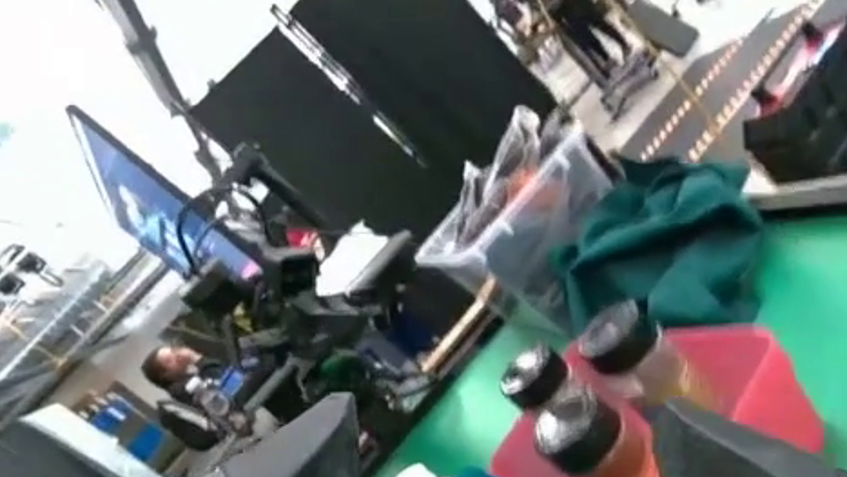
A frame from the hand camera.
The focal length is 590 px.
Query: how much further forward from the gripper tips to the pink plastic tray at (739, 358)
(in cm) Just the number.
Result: 20.5
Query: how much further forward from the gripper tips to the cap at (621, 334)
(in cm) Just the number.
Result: 21.7
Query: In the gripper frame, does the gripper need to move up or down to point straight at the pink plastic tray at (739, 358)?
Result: down
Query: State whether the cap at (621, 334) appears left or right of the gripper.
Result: right
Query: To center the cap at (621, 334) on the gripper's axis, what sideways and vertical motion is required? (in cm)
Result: 8.6 to the right, 7.1 down
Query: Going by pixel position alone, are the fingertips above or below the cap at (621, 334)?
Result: below
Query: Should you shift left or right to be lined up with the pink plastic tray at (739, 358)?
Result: right
